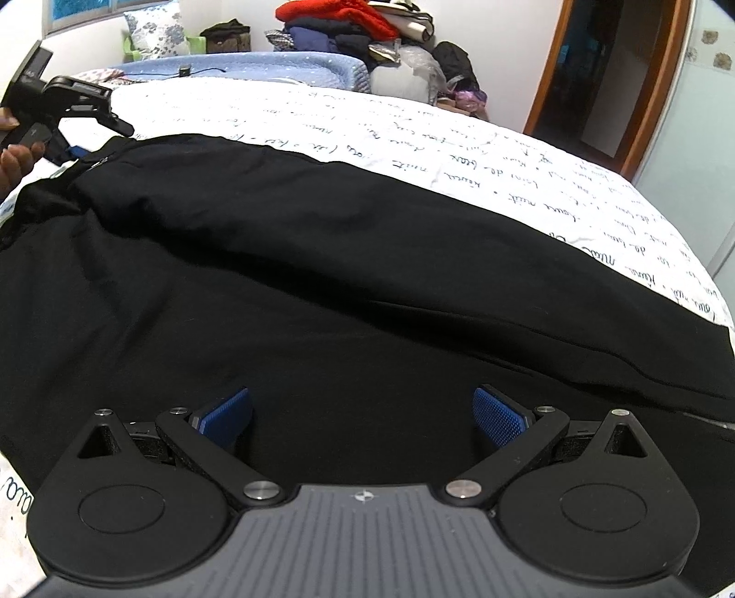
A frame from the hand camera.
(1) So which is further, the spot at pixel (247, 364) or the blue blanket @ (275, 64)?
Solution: the blue blanket @ (275, 64)
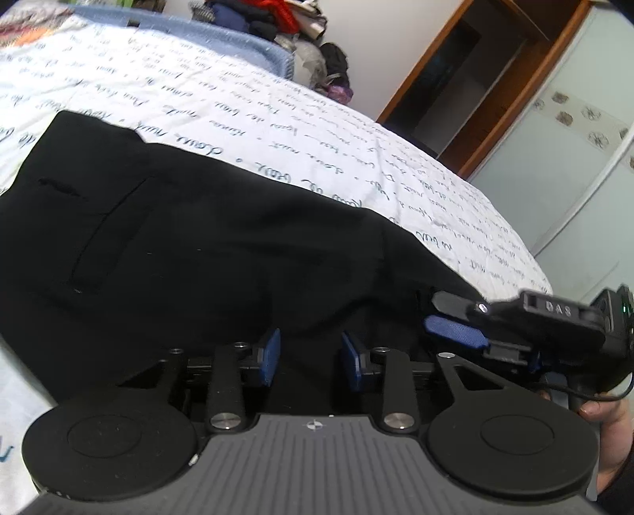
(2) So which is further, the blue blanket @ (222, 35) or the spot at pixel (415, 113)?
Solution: the spot at pixel (415, 113)
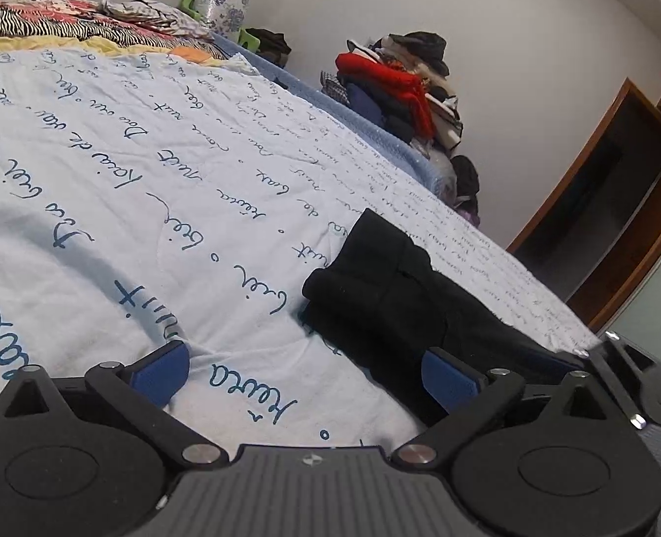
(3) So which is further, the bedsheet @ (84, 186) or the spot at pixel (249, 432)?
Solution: the bedsheet @ (84, 186)
